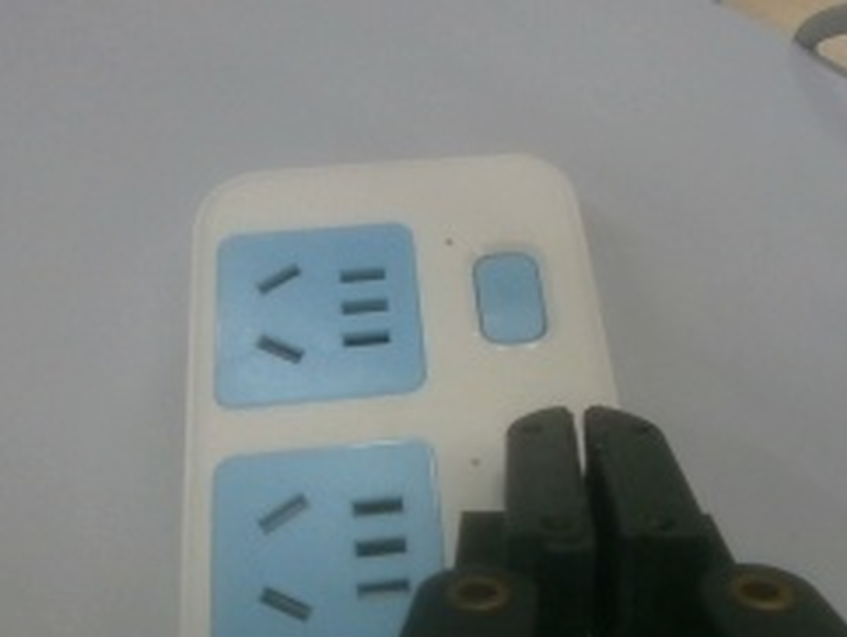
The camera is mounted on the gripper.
### How much jaw opening does the small blue switch near (509, 274) require? (Unit: centimeters) Just the number.
1.1

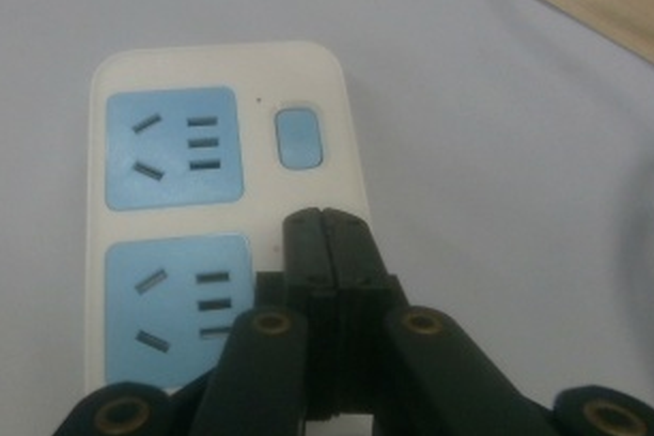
### How much jaw opening does the top blue button near (298, 118) require? (Unit: centimeters) Just the number.
1.2

